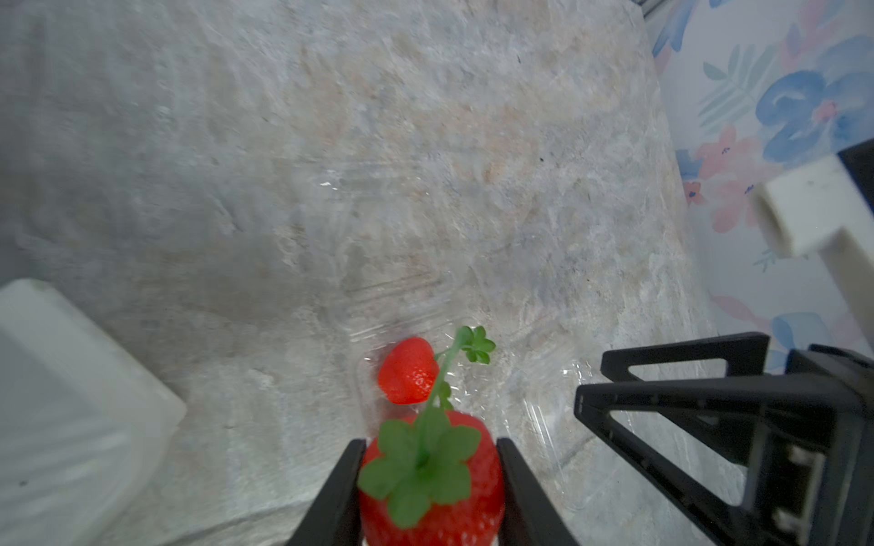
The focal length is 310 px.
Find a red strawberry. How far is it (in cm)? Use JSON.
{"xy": [408, 374], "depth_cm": 18.8}
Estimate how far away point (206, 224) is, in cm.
17.8
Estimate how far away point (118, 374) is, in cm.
15.1
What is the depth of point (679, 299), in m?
0.40
